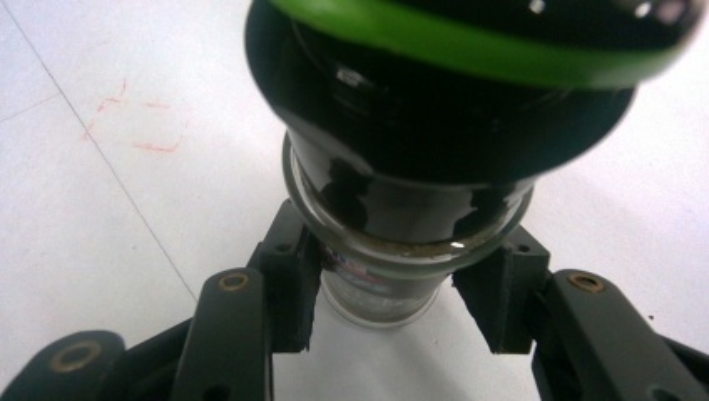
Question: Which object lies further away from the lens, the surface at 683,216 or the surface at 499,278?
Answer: surface at 683,216

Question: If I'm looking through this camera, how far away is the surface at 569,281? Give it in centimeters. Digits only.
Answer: 6.6

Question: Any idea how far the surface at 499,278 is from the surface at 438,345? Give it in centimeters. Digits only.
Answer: 5.8

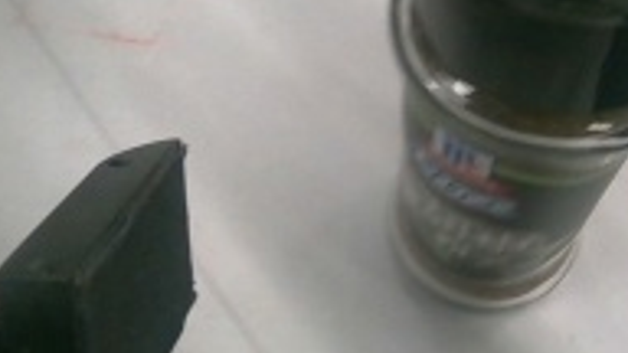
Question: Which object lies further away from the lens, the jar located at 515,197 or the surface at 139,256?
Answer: jar located at 515,197

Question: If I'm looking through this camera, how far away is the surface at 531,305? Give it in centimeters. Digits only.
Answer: 15.3

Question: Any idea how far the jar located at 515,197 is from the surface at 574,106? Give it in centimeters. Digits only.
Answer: 2.3

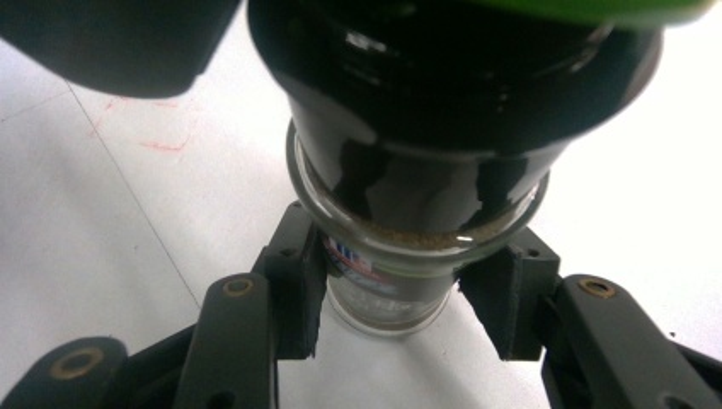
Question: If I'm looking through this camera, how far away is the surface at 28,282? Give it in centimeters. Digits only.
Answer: 12.8

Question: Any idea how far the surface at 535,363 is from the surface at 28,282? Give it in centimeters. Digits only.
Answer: 17.2

